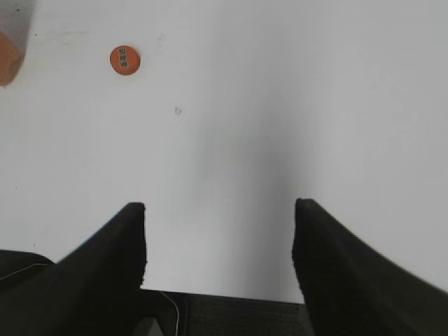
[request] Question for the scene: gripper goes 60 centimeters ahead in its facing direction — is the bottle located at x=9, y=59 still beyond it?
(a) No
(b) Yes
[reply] a
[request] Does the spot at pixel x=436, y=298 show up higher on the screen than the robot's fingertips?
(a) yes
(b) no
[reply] b
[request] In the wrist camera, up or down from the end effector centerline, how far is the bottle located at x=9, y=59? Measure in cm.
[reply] up 1.9 centimeters
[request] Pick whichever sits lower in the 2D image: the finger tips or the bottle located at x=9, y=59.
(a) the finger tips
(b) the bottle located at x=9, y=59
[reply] a
